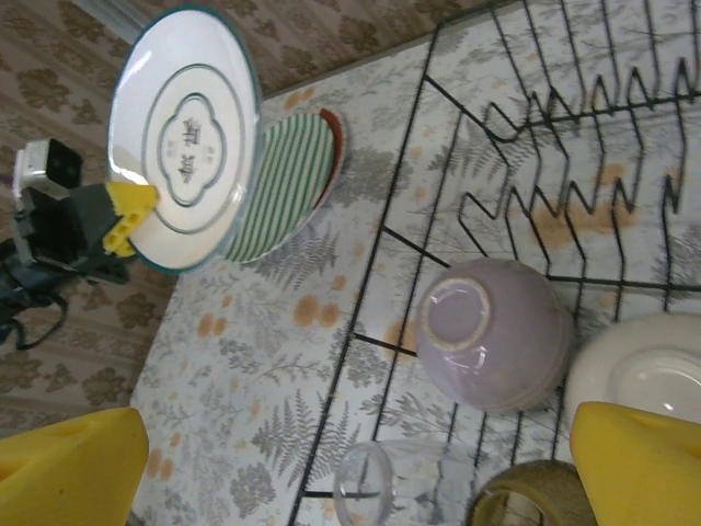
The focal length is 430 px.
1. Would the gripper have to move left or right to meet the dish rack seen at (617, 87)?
right
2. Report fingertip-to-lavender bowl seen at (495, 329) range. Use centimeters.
~19.3 cm
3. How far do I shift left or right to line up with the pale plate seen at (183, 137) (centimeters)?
left 13.7 cm
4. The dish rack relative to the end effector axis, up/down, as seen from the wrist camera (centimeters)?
up 5.4 cm
